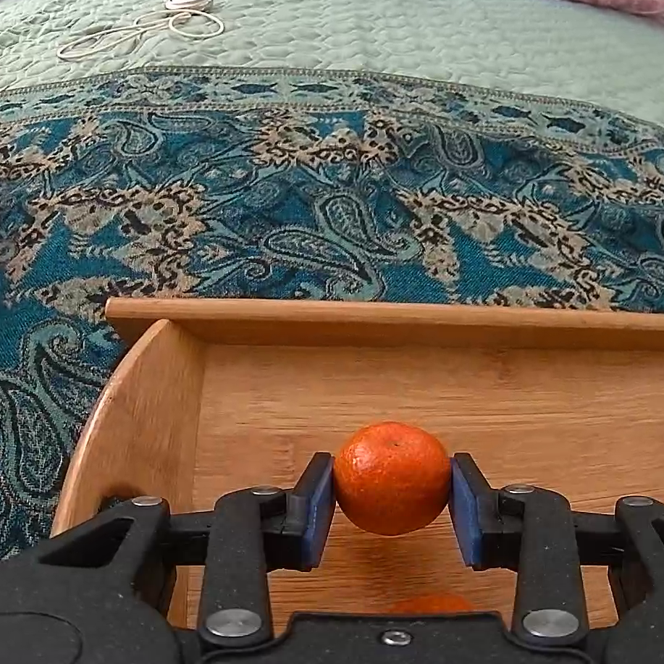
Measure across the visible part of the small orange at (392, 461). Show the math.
Actual size ≈ 3.2 cm
Endpoints: (392, 421), (392, 536)
Apparent size = 536 - 421 = 115 px
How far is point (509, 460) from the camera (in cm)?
20.5
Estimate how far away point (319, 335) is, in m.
0.221
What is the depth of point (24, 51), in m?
0.461
